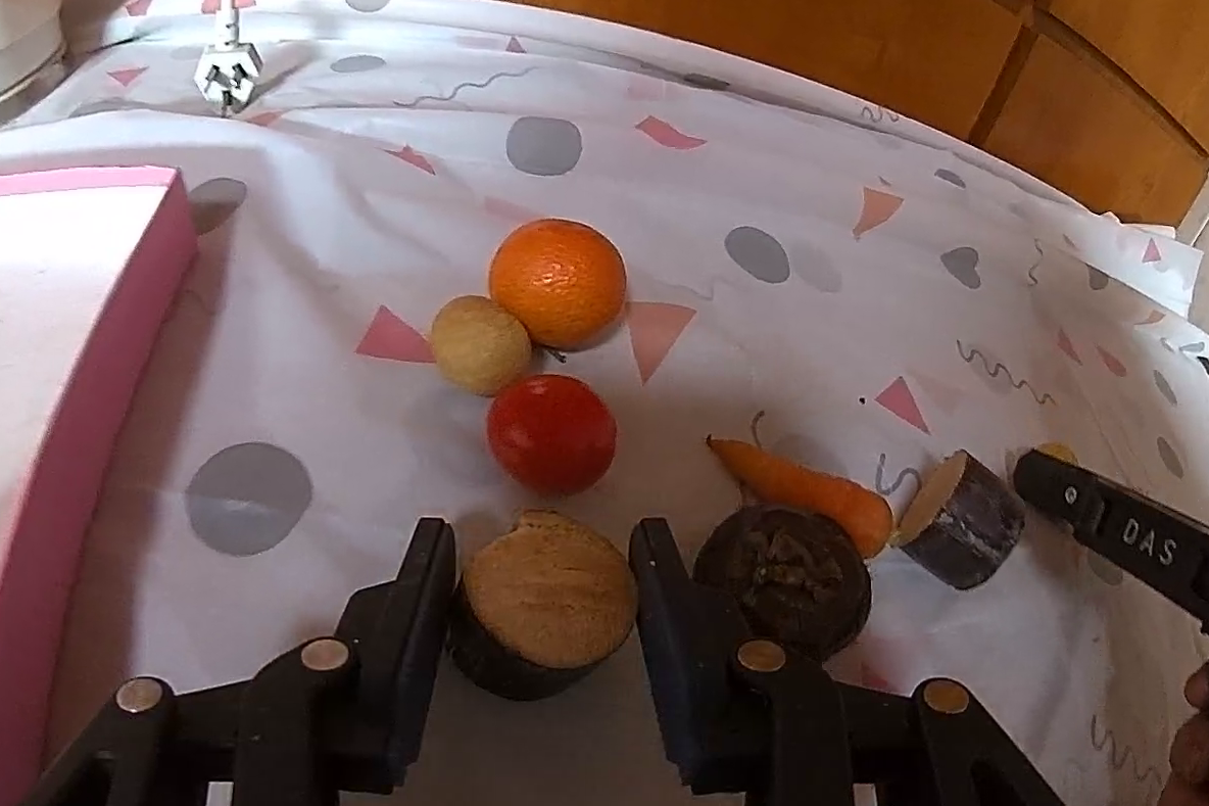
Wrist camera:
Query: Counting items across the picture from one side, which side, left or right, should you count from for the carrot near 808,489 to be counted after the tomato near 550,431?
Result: left
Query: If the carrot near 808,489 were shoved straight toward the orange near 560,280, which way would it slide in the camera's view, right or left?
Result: left
